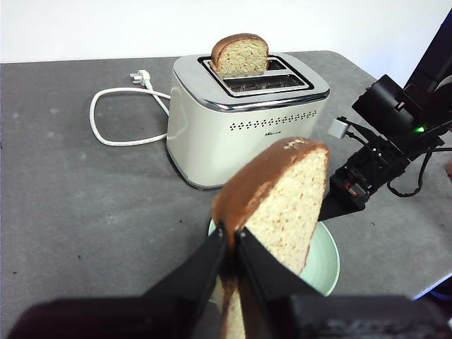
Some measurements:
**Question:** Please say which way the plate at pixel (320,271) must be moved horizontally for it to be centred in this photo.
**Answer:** Left

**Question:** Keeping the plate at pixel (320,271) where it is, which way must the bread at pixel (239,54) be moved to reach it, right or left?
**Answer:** Right

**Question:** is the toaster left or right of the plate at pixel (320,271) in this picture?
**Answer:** Left

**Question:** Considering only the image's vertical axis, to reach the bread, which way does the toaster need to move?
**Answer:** Up

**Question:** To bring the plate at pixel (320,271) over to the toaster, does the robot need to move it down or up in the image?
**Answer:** Up

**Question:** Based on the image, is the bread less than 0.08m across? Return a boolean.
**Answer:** True

